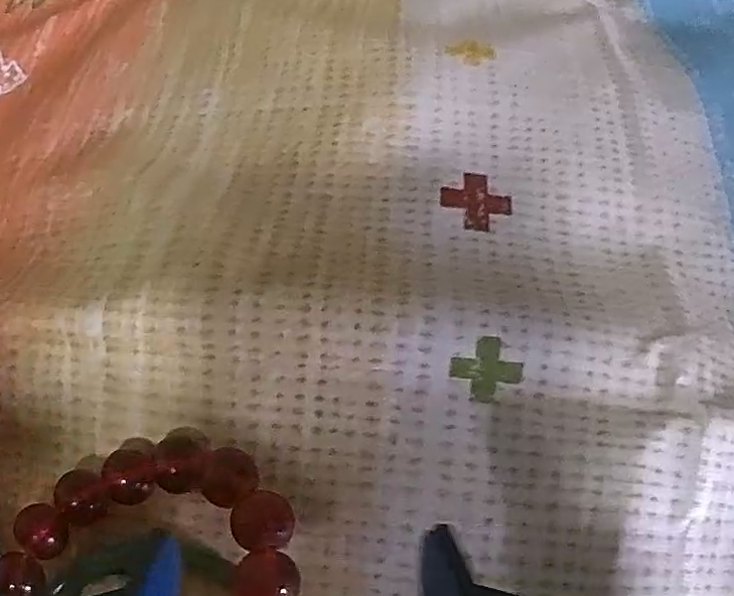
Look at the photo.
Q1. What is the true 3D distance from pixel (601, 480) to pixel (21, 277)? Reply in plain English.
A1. The actual distance between pixel (601, 480) and pixel (21, 277) is close to 15.8 cm.

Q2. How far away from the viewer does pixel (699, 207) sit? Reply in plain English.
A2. Looking through the camera, pixel (699, 207) is about 17.2 cm away.

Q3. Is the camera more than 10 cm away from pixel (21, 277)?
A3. yes

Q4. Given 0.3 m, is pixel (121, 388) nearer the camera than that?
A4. yes

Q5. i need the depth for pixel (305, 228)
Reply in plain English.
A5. The distance from the camera to pixel (305, 228) is 16.4 cm.

